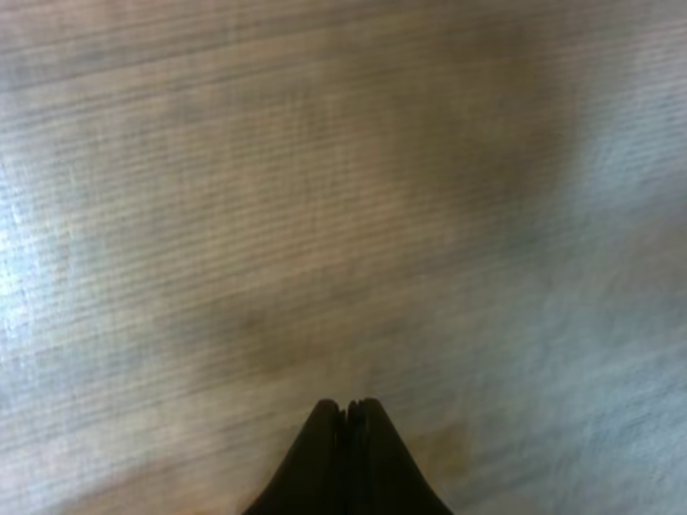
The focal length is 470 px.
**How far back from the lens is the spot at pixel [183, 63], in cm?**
The spot at pixel [183, 63] sits about 9.6 centimetres away.

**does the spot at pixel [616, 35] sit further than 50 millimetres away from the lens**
yes

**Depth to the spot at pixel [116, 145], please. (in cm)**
Somewhere near 9.6 centimetres.

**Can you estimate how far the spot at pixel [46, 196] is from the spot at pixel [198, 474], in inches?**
About 2.8 inches apart.

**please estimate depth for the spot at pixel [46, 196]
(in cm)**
Close to 9.4 centimetres.

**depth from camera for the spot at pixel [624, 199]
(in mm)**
It's roughly 123 millimetres from the lens.

